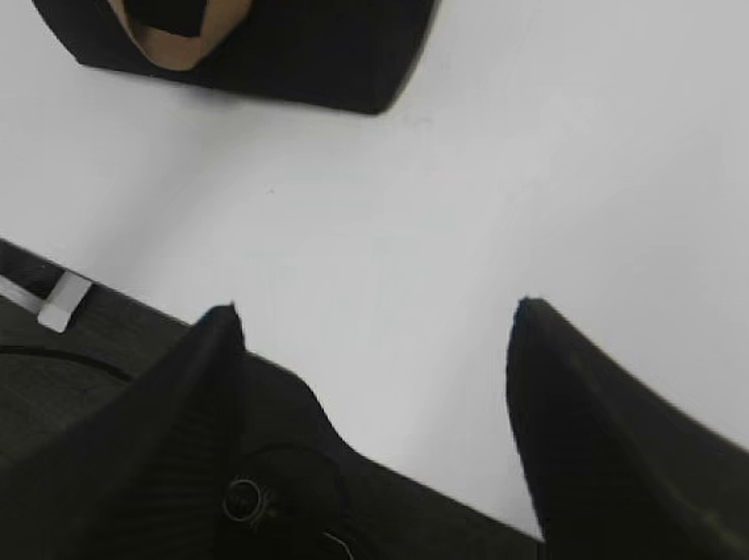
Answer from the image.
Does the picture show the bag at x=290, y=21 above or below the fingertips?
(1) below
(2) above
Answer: (2)
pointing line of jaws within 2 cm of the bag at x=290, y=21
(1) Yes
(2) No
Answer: (2)
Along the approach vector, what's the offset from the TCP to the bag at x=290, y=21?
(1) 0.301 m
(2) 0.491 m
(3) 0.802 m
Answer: (1)
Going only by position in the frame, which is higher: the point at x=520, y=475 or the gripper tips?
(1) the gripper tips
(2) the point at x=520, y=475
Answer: (1)
